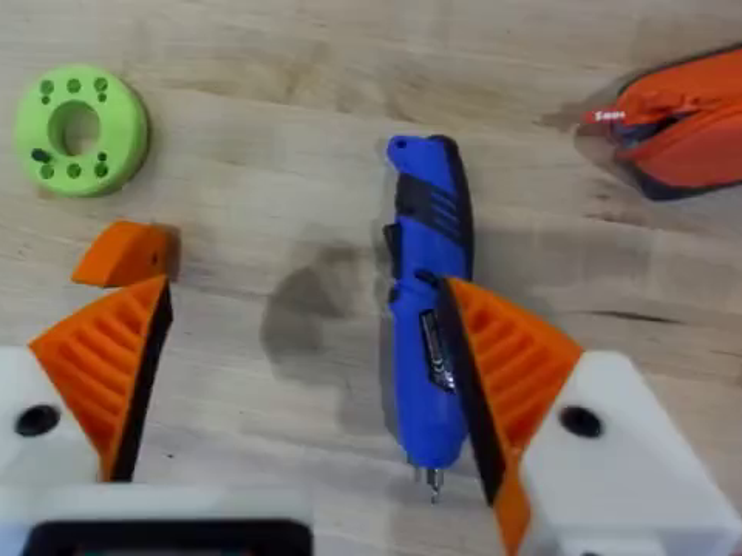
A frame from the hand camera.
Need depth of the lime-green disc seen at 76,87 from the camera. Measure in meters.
Roughly 0.385 meters.
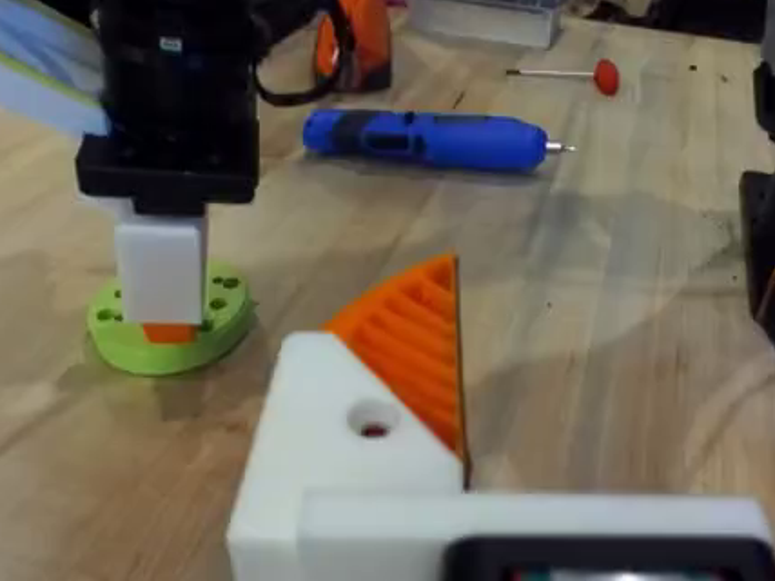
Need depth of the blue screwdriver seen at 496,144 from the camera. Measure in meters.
Roughly 0.538 meters.
